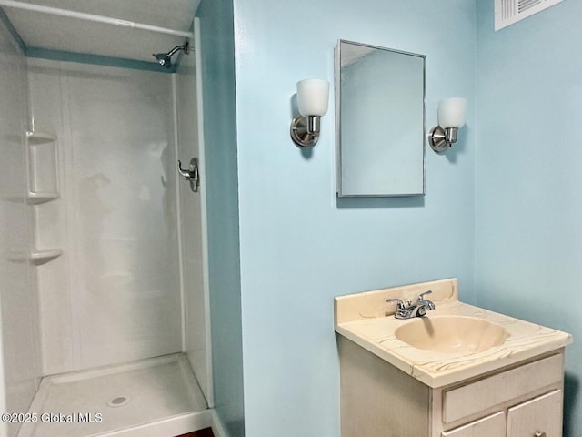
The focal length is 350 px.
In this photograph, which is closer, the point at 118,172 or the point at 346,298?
the point at 346,298

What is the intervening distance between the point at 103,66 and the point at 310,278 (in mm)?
2022

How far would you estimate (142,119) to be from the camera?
2.43m

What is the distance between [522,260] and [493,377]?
656 millimetres

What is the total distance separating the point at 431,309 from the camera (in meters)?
1.43

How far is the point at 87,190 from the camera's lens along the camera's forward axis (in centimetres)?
232

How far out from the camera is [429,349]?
139cm

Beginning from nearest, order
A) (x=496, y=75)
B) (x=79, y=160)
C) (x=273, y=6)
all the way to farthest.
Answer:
(x=273, y=6)
(x=496, y=75)
(x=79, y=160)

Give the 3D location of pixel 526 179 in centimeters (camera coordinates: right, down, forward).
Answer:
(98, -16, 148)

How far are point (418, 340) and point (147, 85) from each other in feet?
7.47

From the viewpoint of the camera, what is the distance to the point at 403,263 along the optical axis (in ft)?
5.06

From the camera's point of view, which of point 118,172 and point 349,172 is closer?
point 349,172

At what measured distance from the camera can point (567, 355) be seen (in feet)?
4.49

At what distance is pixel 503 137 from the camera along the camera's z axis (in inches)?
61.6

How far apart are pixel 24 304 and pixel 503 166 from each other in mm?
2462

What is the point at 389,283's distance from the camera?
151 centimetres

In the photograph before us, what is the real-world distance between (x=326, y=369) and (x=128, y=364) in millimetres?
1653

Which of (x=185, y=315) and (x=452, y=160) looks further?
(x=185, y=315)

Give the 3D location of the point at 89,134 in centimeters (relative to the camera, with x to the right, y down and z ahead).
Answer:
(-131, -55, 231)

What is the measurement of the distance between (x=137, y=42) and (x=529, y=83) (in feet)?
6.61

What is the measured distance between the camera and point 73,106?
2.26 metres

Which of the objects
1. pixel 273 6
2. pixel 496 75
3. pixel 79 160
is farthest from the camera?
pixel 79 160

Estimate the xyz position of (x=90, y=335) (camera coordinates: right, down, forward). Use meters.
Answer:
(-1.34, 0.78, 2.37)
